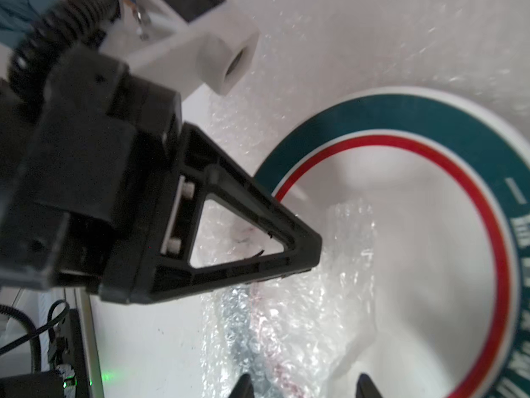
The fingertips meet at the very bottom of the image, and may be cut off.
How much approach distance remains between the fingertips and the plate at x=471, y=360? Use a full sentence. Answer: Counting only the direction the gripper points, the plate at x=471, y=360 is ahead of the jaw tips by 2.3 centimetres.
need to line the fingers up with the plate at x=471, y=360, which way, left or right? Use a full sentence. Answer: For alignment with the plate at x=471, y=360, the direction of travel is right.
